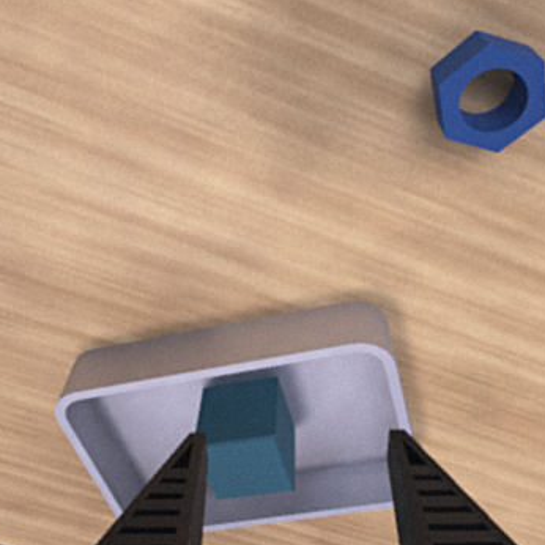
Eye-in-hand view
The estimated depth of the tray at [315, 394] from the camera is 24 cm.
Depth-wise, of the cube at [248, 438] and the nut at [509, 111], the nearer is the nut.
Seen from the camera, the spot at [514, 156] lies at a depth of 19 cm.
Along the camera's viewing axis, the spot at [285, 413] is 24 cm out.
Measured point to point, the spot at [339, 411] and the cube at [248, 438] are 4 cm apart.
Of the pair the spot at [32, 155] and the spot at [37, 478], the one farther out is the spot at [37, 478].
Looking at the spot at [339, 411] and the spot at [189, 76], the camera sits closer to the spot at [189, 76].
The spot at [133, 279] sits 22 cm from the camera.
